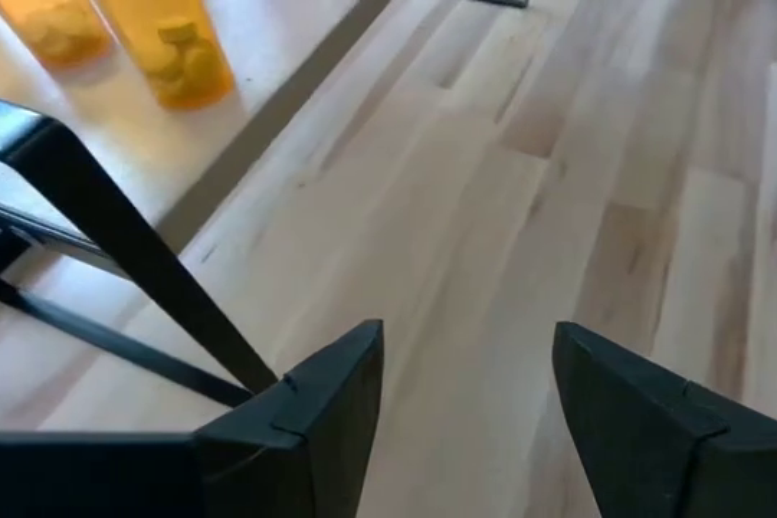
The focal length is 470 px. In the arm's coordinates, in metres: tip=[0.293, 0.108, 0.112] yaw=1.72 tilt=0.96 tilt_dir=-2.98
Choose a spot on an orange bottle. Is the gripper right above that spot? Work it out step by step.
Orange bottle: pixel (59, 26)
Where the gripper would land: (464, 466)
Error right in the picture ~ -0.119 m
Error up in the picture ~ 0.088 m
Picture right, in the arm's axes = (cos(yaw), sin(yaw)) = (cos(1.72), sin(1.72)) = (-0.149, 0.989)
Picture up, in the arm's axes = (-sin(yaw), cos(yaw)) = (-0.989, -0.149)
Move = error right * picture right + error up * picture up = -0.119 * (-0.149, 0.989) + 0.088 * (-0.989, -0.149) = (-0.069, -0.131) m
New position = tip + move = (0.293, 0.108) + (-0.069, -0.131) = (0.224, -0.023) m
Length of the move = sqrt((-0.069)**2 + (-0.131)**2) = 0.148 m
Lined up (within 0.02 m)? 0.148 >= 0.02, so no
